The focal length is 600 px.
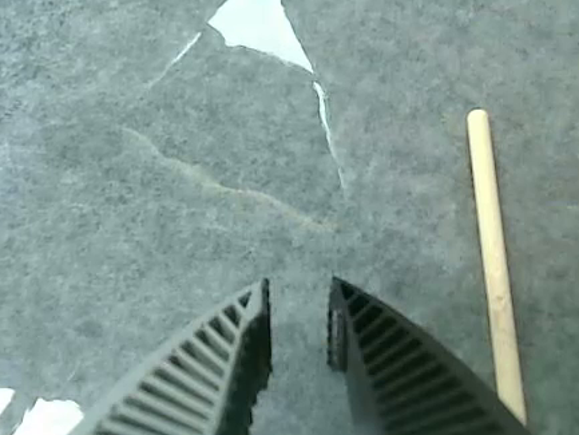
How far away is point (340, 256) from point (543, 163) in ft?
0.191

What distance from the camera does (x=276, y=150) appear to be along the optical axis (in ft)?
0.528

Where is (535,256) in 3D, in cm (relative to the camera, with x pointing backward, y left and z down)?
(-14.8, -6.1, 1.0)

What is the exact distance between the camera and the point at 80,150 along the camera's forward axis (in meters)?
0.165

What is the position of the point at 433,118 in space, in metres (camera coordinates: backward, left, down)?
(-0.159, -0.039, -0.026)

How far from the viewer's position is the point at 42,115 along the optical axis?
0.554 feet

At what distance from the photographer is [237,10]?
0.172m

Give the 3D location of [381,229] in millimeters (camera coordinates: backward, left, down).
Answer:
(-153, -24, 3)

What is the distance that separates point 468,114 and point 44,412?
0.130 metres

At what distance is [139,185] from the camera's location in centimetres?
16.2

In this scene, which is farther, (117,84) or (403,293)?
(117,84)

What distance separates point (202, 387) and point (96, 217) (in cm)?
7.8

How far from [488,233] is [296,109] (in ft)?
0.198

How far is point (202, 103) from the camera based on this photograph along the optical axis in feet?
0.545

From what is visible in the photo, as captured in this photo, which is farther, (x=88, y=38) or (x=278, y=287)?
(x=88, y=38)

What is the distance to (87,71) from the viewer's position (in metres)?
0.171

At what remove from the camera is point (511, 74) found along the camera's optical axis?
0.526 ft

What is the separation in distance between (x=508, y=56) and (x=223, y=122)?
0.080 m

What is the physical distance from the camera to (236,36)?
170 mm
